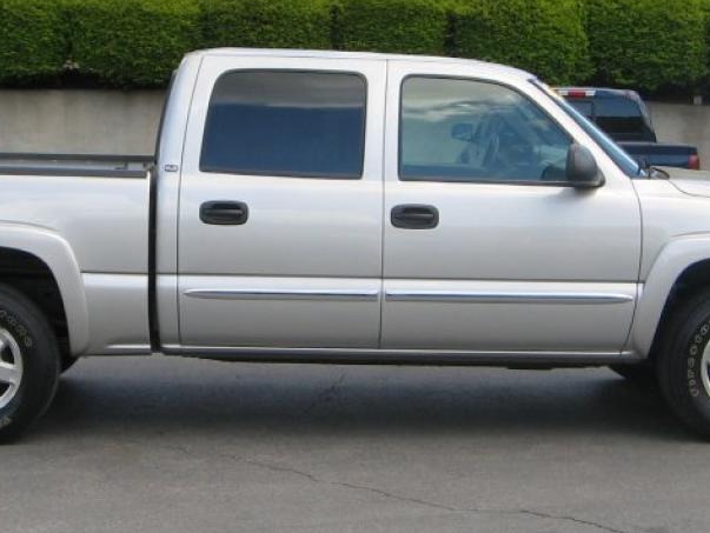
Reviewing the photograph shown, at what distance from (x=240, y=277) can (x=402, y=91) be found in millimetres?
1286

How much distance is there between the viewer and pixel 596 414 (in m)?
8.03

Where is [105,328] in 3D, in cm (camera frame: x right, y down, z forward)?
(-125, 31, 682)

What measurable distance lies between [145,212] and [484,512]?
220cm

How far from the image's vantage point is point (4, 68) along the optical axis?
1861 centimetres

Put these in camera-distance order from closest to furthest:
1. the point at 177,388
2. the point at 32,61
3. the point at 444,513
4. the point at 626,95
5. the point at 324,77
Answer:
1. the point at 444,513
2. the point at 324,77
3. the point at 177,388
4. the point at 626,95
5. the point at 32,61

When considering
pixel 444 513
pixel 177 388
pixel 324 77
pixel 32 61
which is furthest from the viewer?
pixel 32 61

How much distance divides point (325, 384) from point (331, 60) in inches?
96.7

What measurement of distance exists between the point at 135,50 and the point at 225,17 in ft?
4.30

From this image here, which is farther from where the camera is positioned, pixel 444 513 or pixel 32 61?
pixel 32 61

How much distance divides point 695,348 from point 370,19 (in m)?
12.5

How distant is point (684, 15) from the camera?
1924cm

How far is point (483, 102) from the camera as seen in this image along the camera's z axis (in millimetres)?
7091

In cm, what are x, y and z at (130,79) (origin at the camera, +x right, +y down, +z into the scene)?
(-316, -263, 1904)

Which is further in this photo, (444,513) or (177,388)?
(177,388)

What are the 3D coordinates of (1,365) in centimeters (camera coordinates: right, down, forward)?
(-178, 50, 682)

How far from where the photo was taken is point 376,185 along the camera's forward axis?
6853mm

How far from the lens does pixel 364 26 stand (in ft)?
61.9

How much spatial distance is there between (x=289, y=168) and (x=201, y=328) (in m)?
0.92

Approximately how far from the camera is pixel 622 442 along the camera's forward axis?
24.1 feet

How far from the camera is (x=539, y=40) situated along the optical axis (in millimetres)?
18844

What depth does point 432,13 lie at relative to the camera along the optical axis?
18.9 metres

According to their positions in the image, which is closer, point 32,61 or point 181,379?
point 181,379
